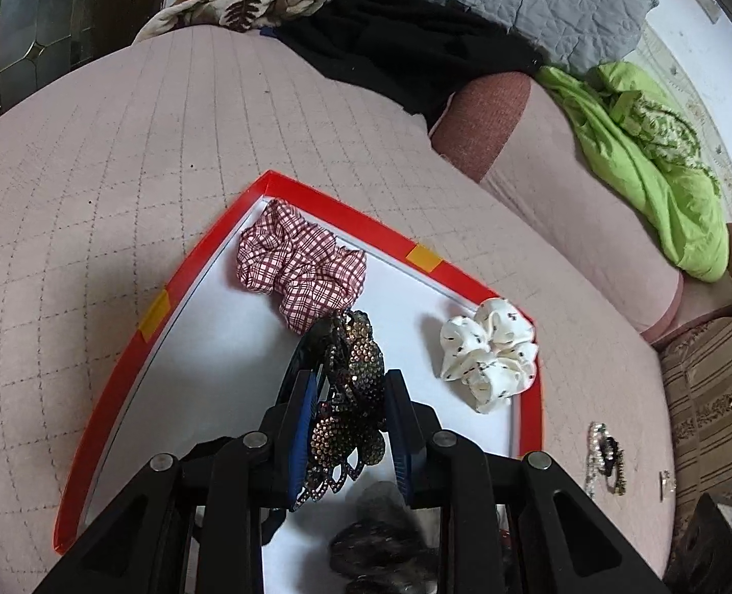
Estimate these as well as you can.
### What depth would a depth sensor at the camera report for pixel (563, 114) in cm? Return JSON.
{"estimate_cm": 41.4}

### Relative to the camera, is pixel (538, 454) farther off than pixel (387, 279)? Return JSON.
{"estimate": false}

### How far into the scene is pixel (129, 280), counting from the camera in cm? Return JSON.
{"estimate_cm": 14.9}

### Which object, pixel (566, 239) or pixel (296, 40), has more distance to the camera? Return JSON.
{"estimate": "pixel (566, 239)"}

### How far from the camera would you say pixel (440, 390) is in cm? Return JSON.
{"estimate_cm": 20.8}

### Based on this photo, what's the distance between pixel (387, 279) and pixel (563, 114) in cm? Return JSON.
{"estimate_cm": 50.1}

